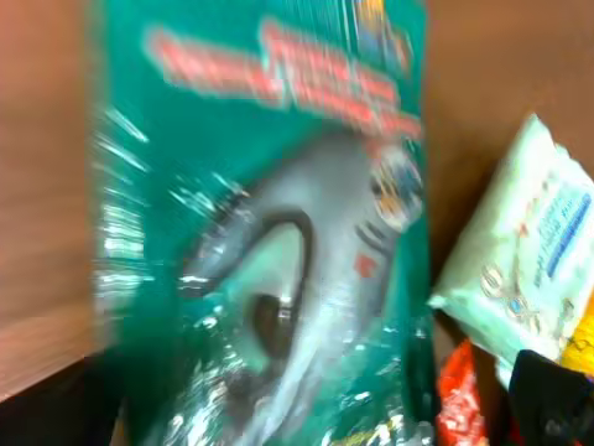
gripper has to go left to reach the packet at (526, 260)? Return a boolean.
false
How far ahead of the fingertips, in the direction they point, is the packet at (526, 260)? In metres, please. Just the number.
0.083
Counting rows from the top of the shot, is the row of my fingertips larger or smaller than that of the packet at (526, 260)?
larger
